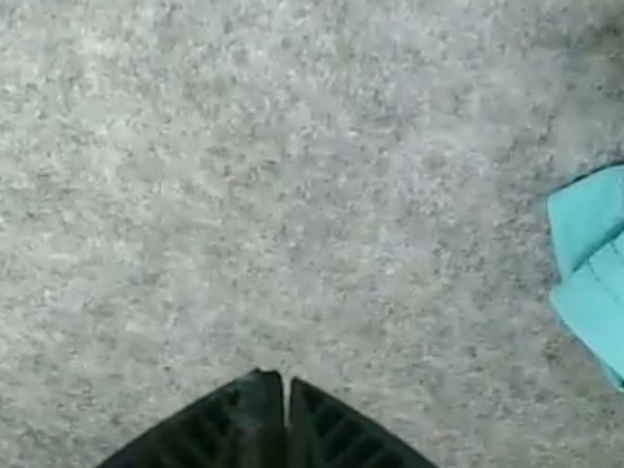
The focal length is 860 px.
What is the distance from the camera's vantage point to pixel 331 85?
0.19 metres

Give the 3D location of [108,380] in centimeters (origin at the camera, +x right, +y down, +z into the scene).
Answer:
(-5.4, 3.9, 23.1)

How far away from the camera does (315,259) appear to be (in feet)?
0.68

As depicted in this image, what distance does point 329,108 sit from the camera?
0.19 metres

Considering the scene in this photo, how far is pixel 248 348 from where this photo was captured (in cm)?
22.2

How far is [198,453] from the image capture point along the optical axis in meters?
0.11

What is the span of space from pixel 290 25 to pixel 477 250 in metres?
0.07

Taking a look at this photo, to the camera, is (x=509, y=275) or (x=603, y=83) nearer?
(x=603, y=83)

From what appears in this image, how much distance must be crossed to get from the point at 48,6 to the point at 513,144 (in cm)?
10.2

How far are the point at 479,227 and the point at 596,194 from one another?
2.8cm

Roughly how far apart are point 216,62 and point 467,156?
58 millimetres

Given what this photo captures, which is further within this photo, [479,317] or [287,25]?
[479,317]

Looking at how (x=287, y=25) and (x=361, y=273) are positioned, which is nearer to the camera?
(x=287, y=25)

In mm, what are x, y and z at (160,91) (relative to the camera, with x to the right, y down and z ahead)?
(-33, -31, 191)

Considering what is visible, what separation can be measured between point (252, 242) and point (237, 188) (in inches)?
0.57

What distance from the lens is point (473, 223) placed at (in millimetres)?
199

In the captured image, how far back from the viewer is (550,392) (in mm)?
221

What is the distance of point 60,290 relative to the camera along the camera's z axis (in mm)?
218

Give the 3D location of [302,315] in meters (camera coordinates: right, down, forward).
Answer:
(-0.002, 0.020, 0.215)

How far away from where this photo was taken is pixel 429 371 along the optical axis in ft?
0.72
